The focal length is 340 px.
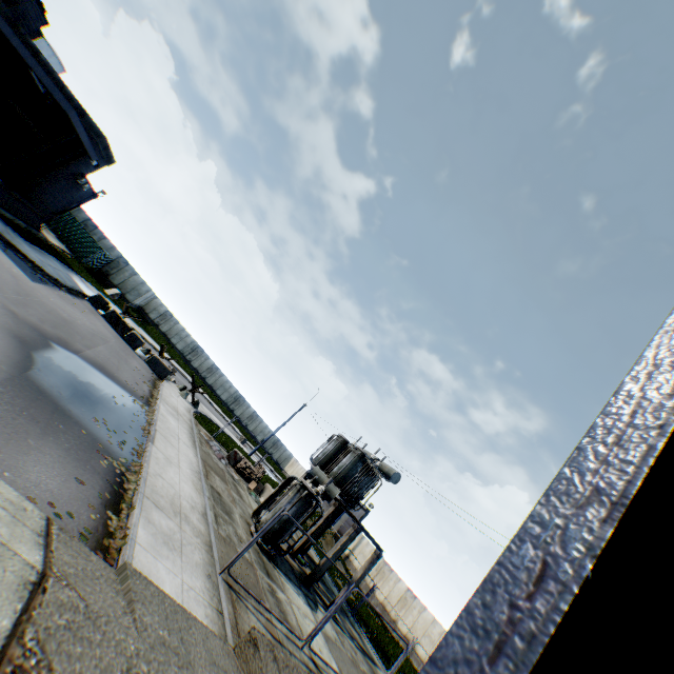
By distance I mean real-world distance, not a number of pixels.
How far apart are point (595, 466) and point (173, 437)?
16120 millimetres

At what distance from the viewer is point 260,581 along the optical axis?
10.9 m

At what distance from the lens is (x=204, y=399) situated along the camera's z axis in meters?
40.7

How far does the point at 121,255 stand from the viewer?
39.2m

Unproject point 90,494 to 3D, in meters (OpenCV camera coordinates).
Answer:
(-5.00, 3.19, 6.82)

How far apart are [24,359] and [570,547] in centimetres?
1157

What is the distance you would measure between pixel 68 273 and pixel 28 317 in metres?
14.1

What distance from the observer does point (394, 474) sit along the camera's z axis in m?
21.5

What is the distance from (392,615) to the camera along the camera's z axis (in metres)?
30.9

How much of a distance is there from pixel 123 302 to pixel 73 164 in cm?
1877

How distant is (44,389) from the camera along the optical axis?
841cm

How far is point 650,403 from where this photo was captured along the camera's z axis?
1.24 metres

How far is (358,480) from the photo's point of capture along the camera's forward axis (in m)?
20.0

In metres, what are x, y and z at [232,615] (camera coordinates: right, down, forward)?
(-2.40, 6.37, 7.71)

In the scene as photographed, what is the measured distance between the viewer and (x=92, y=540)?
232 inches

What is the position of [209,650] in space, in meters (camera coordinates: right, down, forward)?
(-2.14, 5.23, 5.63)

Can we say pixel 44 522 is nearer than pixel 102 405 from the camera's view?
Yes

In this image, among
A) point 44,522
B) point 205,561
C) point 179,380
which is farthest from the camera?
point 179,380

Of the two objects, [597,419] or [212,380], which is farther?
[212,380]

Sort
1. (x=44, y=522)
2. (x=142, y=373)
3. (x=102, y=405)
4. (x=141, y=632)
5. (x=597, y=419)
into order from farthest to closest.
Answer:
(x=142, y=373) → (x=102, y=405) → (x=44, y=522) → (x=141, y=632) → (x=597, y=419)

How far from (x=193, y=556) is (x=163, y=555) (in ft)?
4.37

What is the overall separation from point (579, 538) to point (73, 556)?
249 inches

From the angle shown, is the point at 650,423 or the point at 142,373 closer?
the point at 650,423
